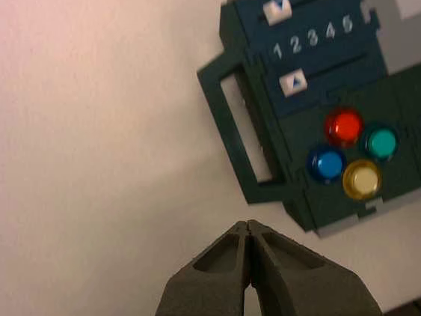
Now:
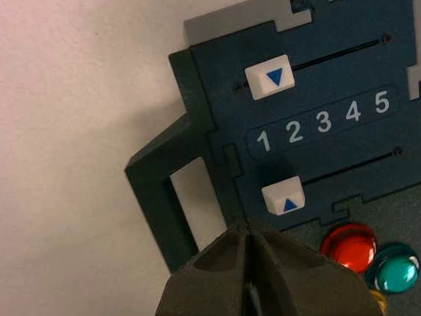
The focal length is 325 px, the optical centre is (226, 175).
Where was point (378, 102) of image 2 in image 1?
[345, 23]
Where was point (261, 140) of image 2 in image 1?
[276, 50]
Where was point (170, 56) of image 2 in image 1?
[221, 7]
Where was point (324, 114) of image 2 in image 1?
[312, 32]
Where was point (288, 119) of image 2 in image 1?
[290, 36]
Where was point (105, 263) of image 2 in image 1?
[171, 191]
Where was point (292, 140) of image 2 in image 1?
[294, 49]
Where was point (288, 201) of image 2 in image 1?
[295, 81]
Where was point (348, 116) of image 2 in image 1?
[328, 32]
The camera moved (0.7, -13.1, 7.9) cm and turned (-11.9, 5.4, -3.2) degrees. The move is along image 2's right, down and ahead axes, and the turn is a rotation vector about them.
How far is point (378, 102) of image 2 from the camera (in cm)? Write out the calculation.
Match in image 1: (345, 23)
Lens distortion: small
Without the rotation = (345, 23) rotated by (11.9, -5.4, 3.2) degrees = (335, -55)
Disparity in y = -55 - 102 = -157 px
Pixels from centre = -55 - 175 = -230 px
Depth = (focal length * move down - pixels from centre * move ahead) / disparity = (325 * (-13.1) - (-230) * 7.9) / (-157) = (-4257.5 - (-1817)) / (-157) = -2440.5 / (-157) = 15.5 cm
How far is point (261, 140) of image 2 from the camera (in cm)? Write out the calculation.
Match in image 1: (276, 50)
Lens distortion: small
Without the rotation = (276, 50) rotated by (11.9, -5.4, 3.2) degrees = (258, -31)
Disparity in y = -31 - 140 = -171 px
Pixels from centre = -31 - 175 = -206 px
Depth = (focal length * move down - pixels from centre * move ahead) / disparity = (325 * (-13.1) - (-206) * 7.9) / (-171) = (-4257.5 - (-1627.4)) / (-171) = -2630.1 / (-171) = 15.4 cm
